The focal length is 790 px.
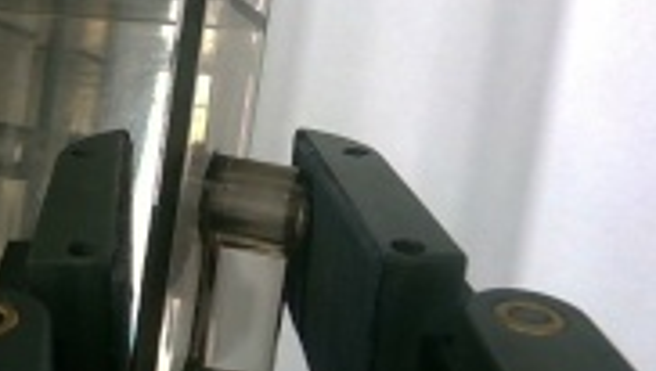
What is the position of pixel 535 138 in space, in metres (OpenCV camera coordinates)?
(0.043, -0.010, 0.183)

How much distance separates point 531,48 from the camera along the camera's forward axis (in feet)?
0.60

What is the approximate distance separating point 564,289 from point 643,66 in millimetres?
49

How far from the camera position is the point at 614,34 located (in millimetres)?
181

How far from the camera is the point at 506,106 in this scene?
18.4 cm

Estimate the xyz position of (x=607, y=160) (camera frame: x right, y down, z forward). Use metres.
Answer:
(0.057, -0.005, 0.182)

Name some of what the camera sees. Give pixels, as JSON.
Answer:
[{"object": "thin clear panel", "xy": [189, 9]}]

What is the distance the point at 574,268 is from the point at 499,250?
1.6 cm

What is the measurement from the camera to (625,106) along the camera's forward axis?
0.18 m

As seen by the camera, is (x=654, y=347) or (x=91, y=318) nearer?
(x=91, y=318)

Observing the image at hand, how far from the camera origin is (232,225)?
0.10 metres

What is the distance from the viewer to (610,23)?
181 millimetres

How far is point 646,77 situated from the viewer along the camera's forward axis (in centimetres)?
18.1

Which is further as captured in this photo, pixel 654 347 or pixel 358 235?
pixel 654 347

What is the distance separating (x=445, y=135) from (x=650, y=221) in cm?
4.5

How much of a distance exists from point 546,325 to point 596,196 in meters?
0.11

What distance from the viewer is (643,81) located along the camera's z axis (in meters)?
0.18
